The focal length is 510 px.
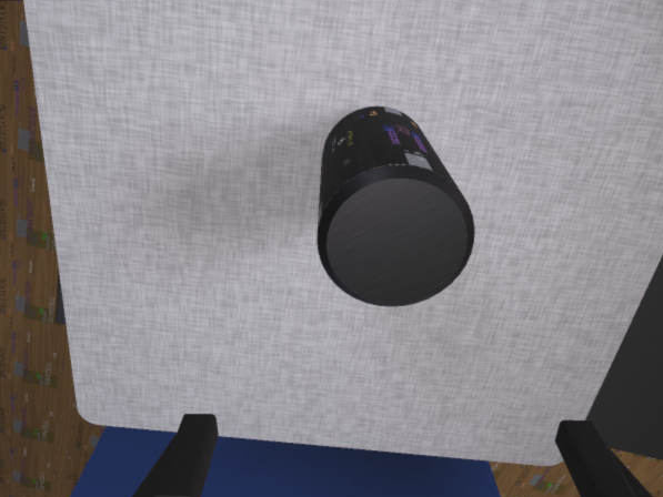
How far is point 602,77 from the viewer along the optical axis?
29.8cm

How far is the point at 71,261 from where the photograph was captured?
0.35m

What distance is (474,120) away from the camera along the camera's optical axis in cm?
30.9

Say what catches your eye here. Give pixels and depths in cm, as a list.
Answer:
- can [389,211]: 20.4 cm

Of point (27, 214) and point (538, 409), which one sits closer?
point (538, 409)

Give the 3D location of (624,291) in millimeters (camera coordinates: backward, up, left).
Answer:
(-364, -30, -208)

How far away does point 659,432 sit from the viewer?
1.400ft

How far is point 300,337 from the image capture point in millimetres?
382

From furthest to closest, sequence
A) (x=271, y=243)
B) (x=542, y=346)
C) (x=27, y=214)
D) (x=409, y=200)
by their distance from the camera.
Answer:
(x=27, y=214)
(x=542, y=346)
(x=271, y=243)
(x=409, y=200)

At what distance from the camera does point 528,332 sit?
0.38 meters

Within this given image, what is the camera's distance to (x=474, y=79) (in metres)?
0.30

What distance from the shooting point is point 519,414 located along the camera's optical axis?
16.41 inches

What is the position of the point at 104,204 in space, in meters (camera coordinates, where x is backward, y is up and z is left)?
(-0.334, 0.029, 0.148)

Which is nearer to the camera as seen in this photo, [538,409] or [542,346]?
[542,346]

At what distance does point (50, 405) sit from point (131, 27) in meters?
1.58

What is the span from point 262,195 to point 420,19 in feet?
0.46

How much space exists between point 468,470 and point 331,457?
0.744ft

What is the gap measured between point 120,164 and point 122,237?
5.2 centimetres
